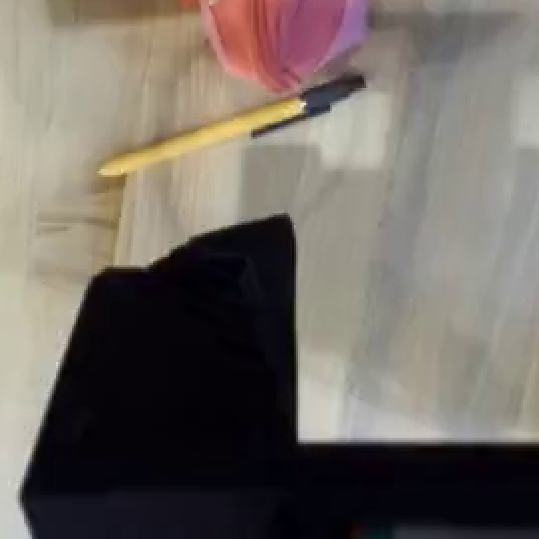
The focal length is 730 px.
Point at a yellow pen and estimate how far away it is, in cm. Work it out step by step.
Location: (312, 103)
Edges: (102, 176), (364, 84)
Size in the image = √((364 − 102)² + (176 − 84)²) = 278 px
True size ≈ 14.5 cm
Depth = focal length × true size ÷ size in the image = 730 × 14.5 ÷ 278 = 38.1 cm
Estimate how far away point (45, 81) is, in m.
0.391
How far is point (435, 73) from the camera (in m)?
0.373
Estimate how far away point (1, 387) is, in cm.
41.2
